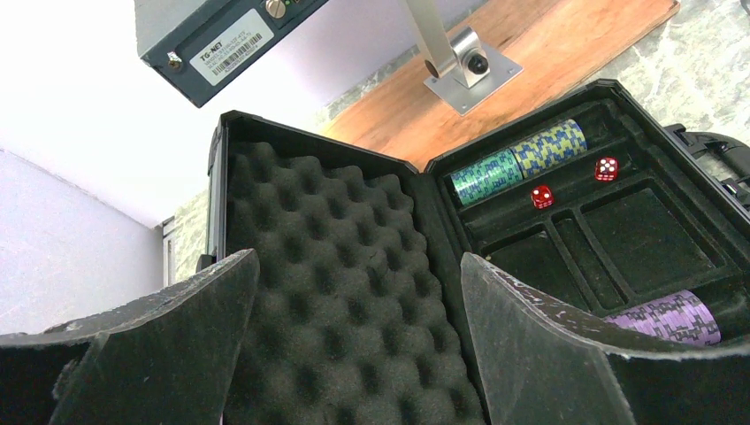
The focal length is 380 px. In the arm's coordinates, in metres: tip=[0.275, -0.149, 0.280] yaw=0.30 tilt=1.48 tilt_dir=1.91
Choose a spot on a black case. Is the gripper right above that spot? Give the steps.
Black case: at (680, 221)
Spot straight below the gripper: (478, 375)
Offset right in the image ≈ 0.194 m
Offset up in the image ≈ 0.113 m
Image right, in the arm's axes = (cos(yaw), sin(yaw)) = (cos(0.30), sin(0.30)) = (0.955, 0.296)
Image up, in the arm's axes = (-sin(yaw), cos(yaw)) = (-0.296, 0.955)
Move = offset right · image right + offset up · image up = 0.194 · (0.955, 0.296) + 0.113 · (-0.296, 0.955) = (0.152, 0.165) m
Target = tip + move = (0.275, -0.149) + (0.152, 0.165) = (0.427, 0.016) m
Length of the move = √(0.152² + 0.165²) = 0.224 m
Lined up (within 0.02 m)? 0.224 ≥ 0.02, so no
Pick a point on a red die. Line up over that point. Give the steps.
Red die: at (605, 174)
Spot straight below the gripper: (478, 375)
Offset right in the image ≈ 0.151 m
Offset up in the image ≈ 0.172 m
Image right, in the arm's axes = (cos(yaw), sin(yaw)) = (cos(0.30), sin(0.30)) = (0.955, 0.296)
Image up, in the arm's axes = (-sin(yaw), cos(yaw)) = (-0.296, 0.955)
Move = offset right · image right + offset up · image up = 0.151 · (0.955, 0.296) + 0.172 · (-0.296, 0.955) = (0.093, 0.209) m
Target = tip + move = (0.275, -0.149) + (0.093, 0.209) = (0.368, 0.060) m
Length of the move = √(0.093² + 0.209²) = 0.229 m
Lined up before moving (within 0.02 m)? 0.229 ≥ 0.02, so no
